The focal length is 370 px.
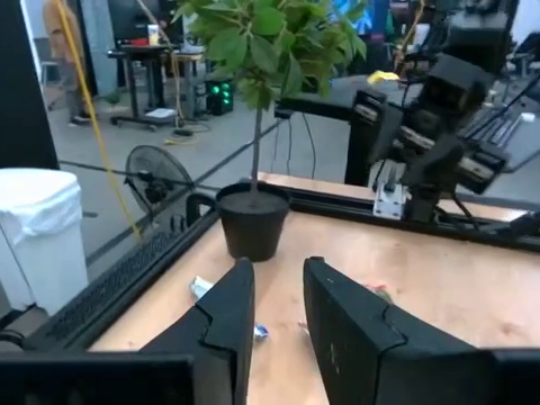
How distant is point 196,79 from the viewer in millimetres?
4547

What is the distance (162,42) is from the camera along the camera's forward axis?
149.44 inches

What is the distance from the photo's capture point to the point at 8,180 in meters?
1.406

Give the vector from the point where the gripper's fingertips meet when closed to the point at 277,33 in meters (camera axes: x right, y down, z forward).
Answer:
(0.006, -0.212, 0.306)

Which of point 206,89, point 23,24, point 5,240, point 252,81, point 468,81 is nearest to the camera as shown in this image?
point 468,81

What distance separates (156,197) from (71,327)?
5.412 ft

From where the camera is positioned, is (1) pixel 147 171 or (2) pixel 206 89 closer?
(1) pixel 147 171

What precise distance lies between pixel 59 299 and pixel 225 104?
3.753m

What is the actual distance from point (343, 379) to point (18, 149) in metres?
2.431

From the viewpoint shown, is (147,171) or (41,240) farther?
(147,171)

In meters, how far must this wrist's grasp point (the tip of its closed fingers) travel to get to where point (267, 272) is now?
0.461

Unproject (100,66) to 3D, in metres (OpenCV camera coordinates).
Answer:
(-2.176, -1.742, 4.518)

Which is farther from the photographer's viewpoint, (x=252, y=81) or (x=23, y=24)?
(x=23, y=24)

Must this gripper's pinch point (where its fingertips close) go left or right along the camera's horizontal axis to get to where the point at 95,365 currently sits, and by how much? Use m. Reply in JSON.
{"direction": "left", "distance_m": 0.018}

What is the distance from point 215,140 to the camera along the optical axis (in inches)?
152.02

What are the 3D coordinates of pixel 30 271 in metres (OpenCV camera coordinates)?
(-0.995, 0.288, 1.432)

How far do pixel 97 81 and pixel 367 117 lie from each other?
4935 mm

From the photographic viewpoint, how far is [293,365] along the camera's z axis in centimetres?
40.9

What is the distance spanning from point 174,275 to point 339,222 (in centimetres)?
33.2

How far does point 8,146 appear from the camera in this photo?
1923 mm

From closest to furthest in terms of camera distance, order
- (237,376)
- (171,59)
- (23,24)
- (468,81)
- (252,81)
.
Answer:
1. (237,376)
2. (468,81)
3. (252,81)
4. (23,24)
5. (171,59)

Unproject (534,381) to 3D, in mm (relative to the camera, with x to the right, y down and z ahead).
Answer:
(26, 17, 37)

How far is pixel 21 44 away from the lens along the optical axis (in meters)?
1.916

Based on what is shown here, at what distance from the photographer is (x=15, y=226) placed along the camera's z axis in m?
1.293

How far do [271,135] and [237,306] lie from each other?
377.0 centimetres

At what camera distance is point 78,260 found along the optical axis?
5.095 feet

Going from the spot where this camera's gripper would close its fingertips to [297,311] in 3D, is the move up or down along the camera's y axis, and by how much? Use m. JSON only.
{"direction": "down", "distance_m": 0.124}
